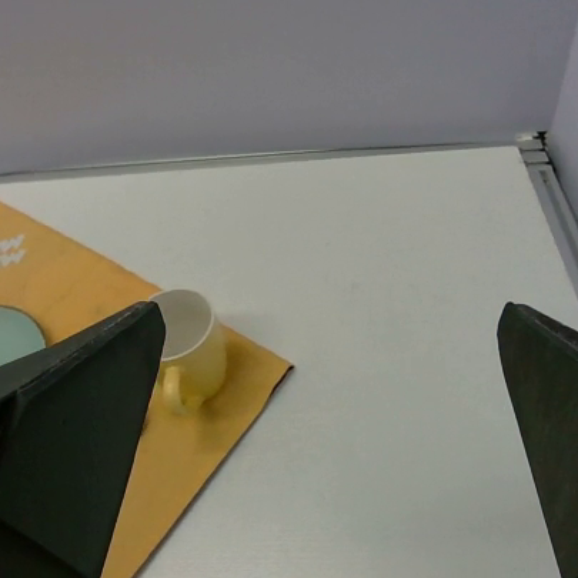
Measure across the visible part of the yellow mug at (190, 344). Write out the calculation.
Real size: about 11.3 cm
Opposite edges: (186, 290), (195, 411)
Size in pixels = sqrt((195 - 186)^2 + (411 - 290)^2) = 121 px
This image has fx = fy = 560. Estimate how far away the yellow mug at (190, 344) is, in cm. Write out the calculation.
Depth = focal length * real size / size in pixels = 560 * 11.3 / 121 = 52.3 cm
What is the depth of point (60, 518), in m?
0.095
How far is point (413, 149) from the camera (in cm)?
83.0
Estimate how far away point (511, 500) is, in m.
0.472
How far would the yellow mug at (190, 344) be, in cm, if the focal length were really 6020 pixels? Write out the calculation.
Depth = focal length * real size / size in pixels = 6020 * 11.3 / 121 = 562.2 cm
